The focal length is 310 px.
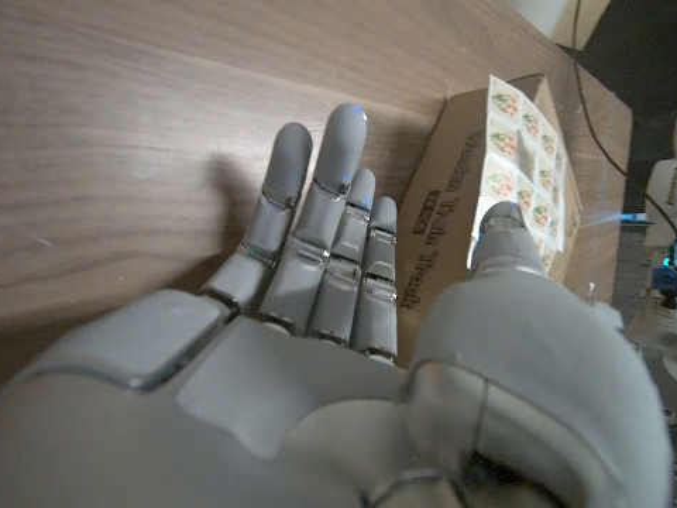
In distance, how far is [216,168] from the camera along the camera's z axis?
0.467 feet

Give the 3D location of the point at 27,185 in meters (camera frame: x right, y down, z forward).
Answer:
(-0.099, -0.020, 0.108)

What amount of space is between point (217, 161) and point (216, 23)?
0.052 meters

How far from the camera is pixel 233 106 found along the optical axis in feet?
0.476

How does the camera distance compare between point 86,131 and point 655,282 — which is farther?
point 655,282

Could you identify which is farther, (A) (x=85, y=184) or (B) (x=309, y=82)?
(B) (x=309, y=82)

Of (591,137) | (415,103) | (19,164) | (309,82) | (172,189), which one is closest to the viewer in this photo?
(19,164)

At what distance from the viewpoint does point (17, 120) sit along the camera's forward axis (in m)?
0.105

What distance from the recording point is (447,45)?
23.9 centimetres

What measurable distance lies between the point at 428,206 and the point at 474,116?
0.067 metres

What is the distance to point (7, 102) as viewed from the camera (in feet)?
0.341

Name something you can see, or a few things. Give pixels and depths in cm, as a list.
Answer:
- sheet (531,155): 17.7 cm
- box (444,232): 17.8 cm

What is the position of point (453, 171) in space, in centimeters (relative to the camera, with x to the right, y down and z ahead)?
(7.4, -4.8, 19.7)

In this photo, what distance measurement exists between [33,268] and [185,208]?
0.050 m

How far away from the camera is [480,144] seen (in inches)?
7.52

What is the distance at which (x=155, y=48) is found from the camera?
126mm

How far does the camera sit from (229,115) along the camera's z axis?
144 mm

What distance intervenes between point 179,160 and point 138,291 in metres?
0.051
